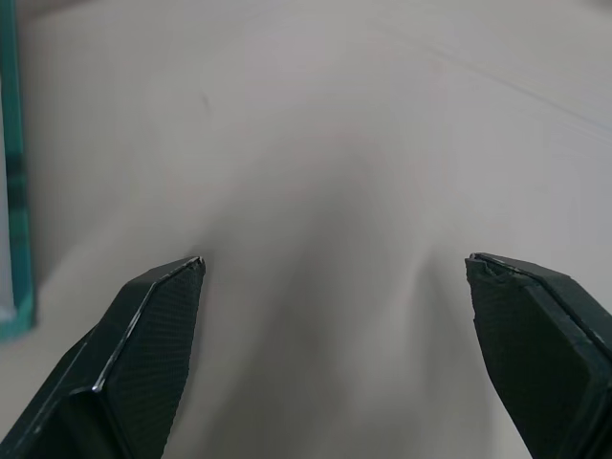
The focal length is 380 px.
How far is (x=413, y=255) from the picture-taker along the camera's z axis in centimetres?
12.6

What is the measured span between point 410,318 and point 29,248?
0.111m

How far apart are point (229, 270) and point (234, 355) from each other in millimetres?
25

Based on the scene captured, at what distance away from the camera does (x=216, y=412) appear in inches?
3.54

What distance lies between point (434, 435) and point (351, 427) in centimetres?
2.1

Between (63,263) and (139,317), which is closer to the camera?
(139,317)

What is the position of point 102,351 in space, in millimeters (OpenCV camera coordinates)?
(-32, 20, 60)

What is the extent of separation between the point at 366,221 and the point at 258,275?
43mm

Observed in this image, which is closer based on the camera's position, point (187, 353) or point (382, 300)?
point (187, 353)

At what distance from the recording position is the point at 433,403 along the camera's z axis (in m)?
0.098

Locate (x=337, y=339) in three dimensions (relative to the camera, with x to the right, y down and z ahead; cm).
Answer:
(1.0, 3.1, 10.6)

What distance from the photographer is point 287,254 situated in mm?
118

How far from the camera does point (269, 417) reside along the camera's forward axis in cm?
9.2

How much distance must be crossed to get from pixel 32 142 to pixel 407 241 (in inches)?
5.07

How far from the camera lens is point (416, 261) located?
125mm

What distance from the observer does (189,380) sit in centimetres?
9.3

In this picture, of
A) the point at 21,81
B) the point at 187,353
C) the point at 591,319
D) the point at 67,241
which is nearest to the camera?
the point at 591,319

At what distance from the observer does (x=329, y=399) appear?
0.316 ft

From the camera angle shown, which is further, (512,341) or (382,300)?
(382,300)

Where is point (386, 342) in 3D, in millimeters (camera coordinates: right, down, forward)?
(25, 32, 107)

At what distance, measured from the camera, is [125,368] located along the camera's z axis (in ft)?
0.197

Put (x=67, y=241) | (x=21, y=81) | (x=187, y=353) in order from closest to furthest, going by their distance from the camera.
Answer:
(x=187, y=353) < (x=67, y=241) < (x=21, y=81)
